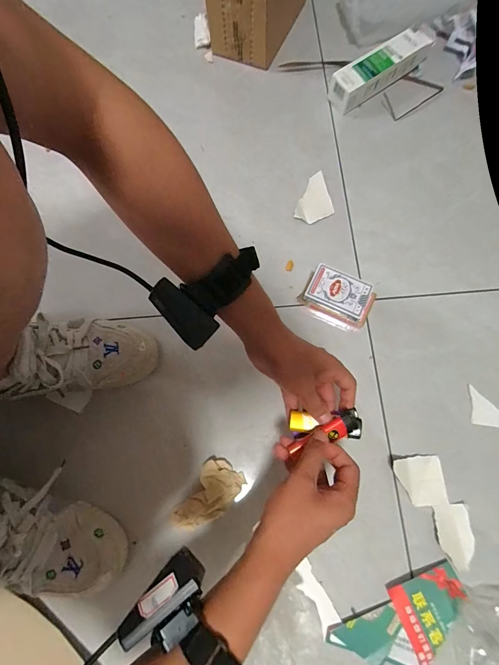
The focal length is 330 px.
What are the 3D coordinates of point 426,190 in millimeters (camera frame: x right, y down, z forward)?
(308, -247, 576)

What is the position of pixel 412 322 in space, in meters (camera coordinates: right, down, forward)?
(0.250, -0.016, 0.509)

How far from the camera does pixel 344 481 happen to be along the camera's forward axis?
1.059ft

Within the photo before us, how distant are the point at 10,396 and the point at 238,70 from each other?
0.704 meters

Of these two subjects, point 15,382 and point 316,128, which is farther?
point 316,128

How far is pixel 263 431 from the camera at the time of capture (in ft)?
1.566

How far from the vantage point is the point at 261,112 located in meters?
0.637

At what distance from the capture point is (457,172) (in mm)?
573

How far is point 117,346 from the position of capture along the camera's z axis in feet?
1.503

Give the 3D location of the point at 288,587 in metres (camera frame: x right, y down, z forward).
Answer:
(0.045, 0.296, 0.384)

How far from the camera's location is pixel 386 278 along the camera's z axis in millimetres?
527

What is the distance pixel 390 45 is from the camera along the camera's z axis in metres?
0.590

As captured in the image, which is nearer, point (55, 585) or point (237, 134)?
point (55, 585)

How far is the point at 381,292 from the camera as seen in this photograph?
521 millimetres

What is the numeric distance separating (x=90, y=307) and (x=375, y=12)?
73.1 cm

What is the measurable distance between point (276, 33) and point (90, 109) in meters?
0.613

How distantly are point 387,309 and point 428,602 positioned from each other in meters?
0.380

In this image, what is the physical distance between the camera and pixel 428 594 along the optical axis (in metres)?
0.404

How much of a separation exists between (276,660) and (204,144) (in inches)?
29.71

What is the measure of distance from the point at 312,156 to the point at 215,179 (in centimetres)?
18.1

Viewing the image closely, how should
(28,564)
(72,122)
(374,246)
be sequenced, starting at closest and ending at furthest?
(72,122) < (28,564) < (374,246)

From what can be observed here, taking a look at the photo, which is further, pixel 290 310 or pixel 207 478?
pixel 290 310

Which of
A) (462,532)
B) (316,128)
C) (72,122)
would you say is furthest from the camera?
(316,128)
